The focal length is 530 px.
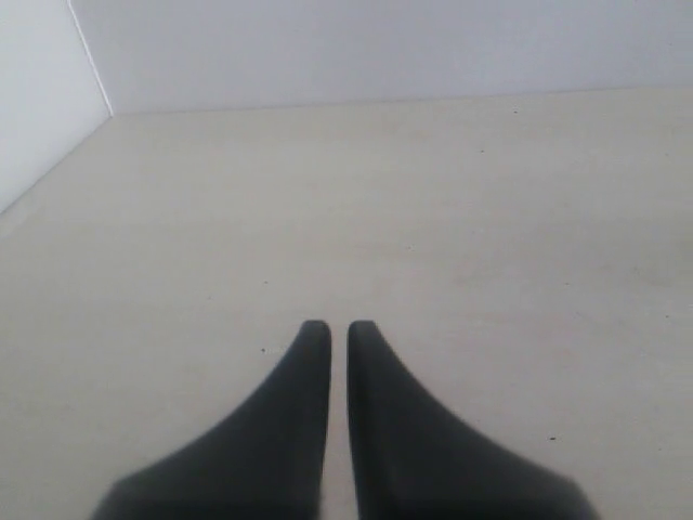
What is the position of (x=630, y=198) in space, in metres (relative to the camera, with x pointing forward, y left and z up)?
(0.455, -0.242, 0.031)

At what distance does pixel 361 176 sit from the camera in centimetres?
54.5

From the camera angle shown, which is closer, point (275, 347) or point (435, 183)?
point (275, 347)

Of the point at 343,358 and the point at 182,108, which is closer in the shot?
the point at 343,358

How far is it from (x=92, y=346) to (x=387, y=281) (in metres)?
0.22

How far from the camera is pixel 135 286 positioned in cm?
43.9

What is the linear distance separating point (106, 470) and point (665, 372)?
0.32 meters

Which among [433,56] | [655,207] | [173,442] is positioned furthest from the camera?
[433,56]

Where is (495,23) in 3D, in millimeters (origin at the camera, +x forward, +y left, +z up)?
(613, -172, 242)

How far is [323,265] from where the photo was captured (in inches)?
16.96

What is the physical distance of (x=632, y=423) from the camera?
288 millimetres

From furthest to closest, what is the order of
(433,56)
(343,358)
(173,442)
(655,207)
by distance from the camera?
(433,56)
(655,207)
(173,442)
(343,358)

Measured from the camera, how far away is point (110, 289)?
0.44 metres

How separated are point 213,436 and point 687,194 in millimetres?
494

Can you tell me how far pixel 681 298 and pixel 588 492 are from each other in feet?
0.54

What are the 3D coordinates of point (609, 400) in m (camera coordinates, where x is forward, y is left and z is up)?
(0.301, -0.148, -0.092)

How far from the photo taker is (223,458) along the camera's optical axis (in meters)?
0.06

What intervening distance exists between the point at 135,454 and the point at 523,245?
1.010ft

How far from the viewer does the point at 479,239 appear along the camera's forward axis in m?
0.43

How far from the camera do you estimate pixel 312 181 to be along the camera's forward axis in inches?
21.59

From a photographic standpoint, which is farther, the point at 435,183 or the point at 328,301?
the point at 435,183

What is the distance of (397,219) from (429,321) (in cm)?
13.0

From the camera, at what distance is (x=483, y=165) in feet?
1.75
